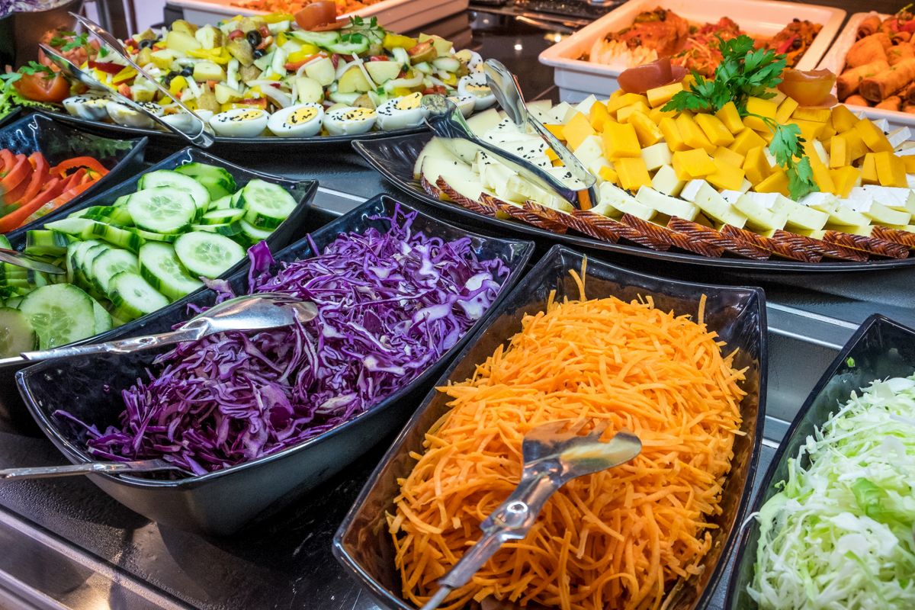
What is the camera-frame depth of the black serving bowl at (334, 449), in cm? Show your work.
Edges: (74, 463), (526, 242)
Real span parallel to the image plane ≈ 31.6 cm
Span in pixels = √((526 − 74)² + (463 − 242)²) = 503 px
Focal length ≈ 810 px
Depth = focal length × real span / span in pixels = 810 × 31.6 / 503 = 50.9 cm
